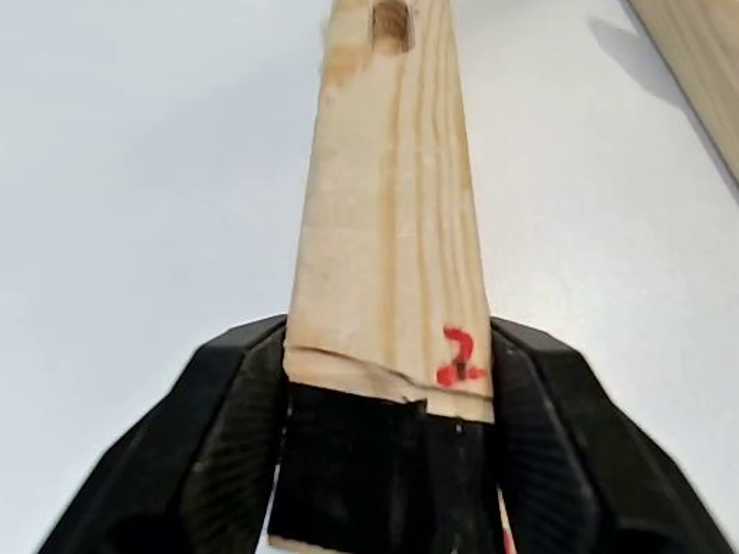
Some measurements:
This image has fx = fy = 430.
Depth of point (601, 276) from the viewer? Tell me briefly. From where the picture was taken, point (601, 276) is about 15.3cm away.
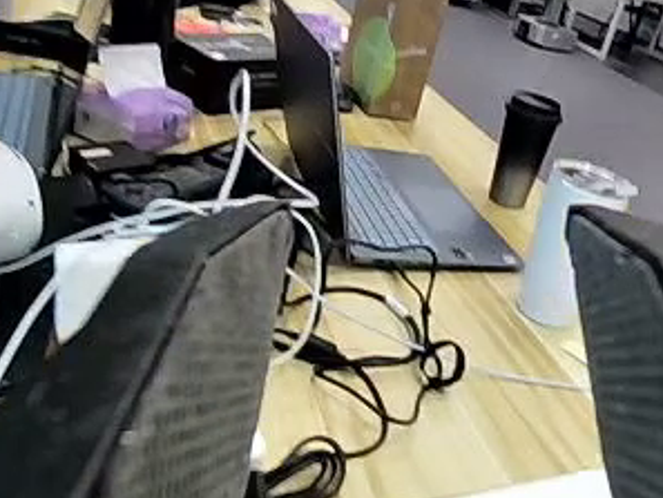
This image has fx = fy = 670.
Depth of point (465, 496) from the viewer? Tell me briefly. From where the picture was taken, point (465, 496) is about 51.5cm away.
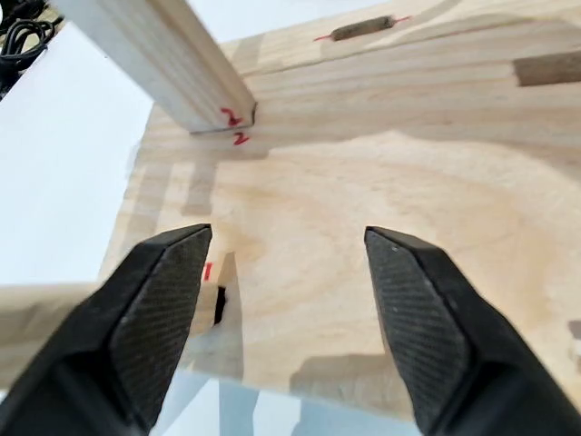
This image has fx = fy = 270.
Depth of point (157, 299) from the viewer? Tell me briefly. From where the picture was taken, point (157, 299) is about 6.4cm away.
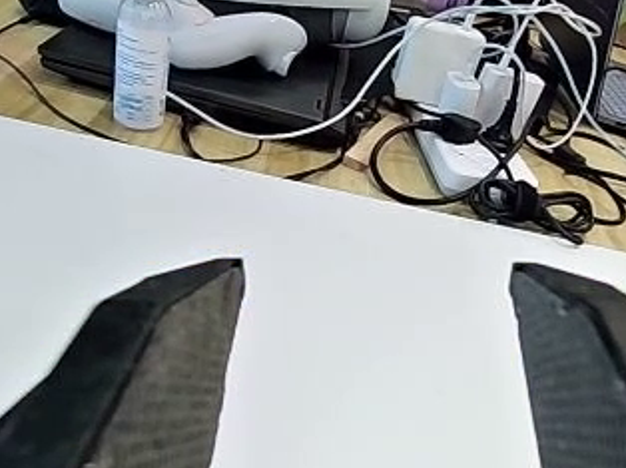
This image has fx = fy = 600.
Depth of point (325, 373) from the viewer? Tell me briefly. From where the picture was taken, point (325, 373) is about 32.7cm away.
